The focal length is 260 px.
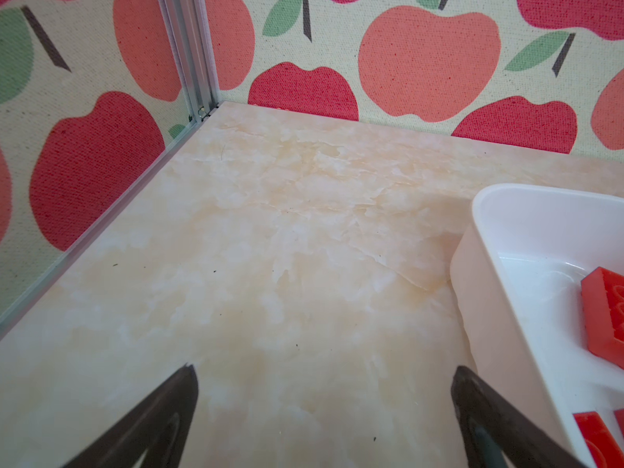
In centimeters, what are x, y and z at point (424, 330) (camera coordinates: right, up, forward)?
(8.0, -6.4, 18.3)

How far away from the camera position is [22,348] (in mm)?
166

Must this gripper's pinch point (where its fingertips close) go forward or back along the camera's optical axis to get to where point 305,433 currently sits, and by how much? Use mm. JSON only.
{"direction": "forward", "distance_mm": 49}

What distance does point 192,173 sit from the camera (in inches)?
11.12

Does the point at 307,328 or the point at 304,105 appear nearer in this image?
the point at 307,328

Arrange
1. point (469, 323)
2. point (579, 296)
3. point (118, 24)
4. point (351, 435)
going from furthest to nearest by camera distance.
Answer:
point (118, 24), point (579, 296), point (469, 323), point (351, 435)

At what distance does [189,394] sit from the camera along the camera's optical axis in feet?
0.31

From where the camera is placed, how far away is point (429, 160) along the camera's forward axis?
0.33 m

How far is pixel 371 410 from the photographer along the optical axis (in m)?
0.15

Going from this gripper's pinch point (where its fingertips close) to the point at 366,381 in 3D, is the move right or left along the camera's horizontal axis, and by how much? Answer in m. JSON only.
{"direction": "right", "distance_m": 0.030}

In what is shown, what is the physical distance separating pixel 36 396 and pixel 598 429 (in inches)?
11.57

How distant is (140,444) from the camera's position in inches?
2.76

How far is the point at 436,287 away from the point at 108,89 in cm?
37.1

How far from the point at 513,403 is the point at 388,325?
0.250 ft

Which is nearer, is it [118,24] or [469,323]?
[469,323]

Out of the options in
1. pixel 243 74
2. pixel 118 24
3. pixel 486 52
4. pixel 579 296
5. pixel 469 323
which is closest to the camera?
pixel 469 323

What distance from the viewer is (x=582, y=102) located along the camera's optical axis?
35.1cm

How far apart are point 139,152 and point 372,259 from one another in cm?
31.5

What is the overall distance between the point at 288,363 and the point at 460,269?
0.13 meters

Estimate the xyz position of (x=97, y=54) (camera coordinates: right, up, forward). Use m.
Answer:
(-0.211, 0.167, 0.266)

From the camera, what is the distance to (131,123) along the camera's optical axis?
319mm

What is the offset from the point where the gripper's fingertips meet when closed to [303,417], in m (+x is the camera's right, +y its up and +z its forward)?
(-0.008, -0.047, 0.053)

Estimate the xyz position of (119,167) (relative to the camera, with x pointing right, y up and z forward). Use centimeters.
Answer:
(-22.2, 7.2, 31.3)

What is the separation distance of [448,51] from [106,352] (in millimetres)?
466

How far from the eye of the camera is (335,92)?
40.1cm

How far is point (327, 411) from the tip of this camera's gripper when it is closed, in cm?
7.2

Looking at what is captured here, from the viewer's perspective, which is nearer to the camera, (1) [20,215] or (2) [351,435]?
(2) [351,435]
